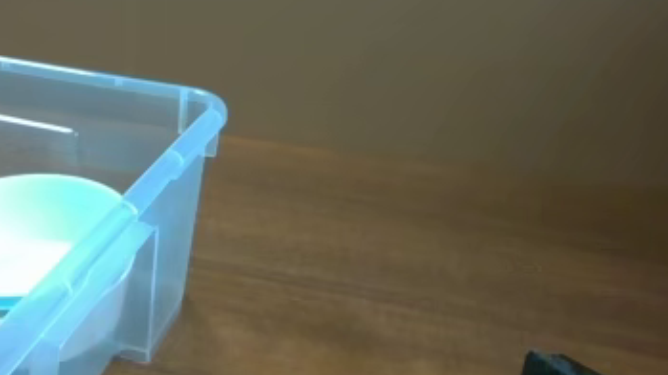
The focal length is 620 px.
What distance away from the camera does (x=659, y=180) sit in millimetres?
657

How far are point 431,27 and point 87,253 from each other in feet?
1.481

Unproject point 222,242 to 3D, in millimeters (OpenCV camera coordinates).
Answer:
(-84, 41, 460)

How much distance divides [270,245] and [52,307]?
28.9 centimetres

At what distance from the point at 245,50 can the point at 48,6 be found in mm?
200

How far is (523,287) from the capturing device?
471 millimetres

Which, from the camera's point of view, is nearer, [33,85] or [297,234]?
[33,85]

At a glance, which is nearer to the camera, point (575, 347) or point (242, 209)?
point (575, 347)

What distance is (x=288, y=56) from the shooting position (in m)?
0.594

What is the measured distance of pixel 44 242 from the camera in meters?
0.375

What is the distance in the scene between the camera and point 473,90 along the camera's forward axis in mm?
613

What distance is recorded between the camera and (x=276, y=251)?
18.17 inches

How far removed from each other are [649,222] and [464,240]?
0.622 feet

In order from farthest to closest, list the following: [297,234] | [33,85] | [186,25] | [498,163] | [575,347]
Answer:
[498,163] > [186,25] > [297,234] > [575,347] > [33,85]

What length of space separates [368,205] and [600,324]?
0.191 meters

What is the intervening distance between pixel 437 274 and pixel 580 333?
0.318 feet

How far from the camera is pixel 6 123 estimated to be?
1.224 feet

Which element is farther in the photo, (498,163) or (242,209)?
(498,163)

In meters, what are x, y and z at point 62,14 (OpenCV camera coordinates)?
(-0.267, -0.170, 0.570)

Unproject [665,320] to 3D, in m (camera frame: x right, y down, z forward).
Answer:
(0.221, 0.089, 0.464)

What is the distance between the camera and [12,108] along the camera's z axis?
368 millimetres

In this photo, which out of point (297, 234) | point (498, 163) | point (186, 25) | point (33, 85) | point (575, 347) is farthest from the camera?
point (498, 163)

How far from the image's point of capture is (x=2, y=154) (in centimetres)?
38.4
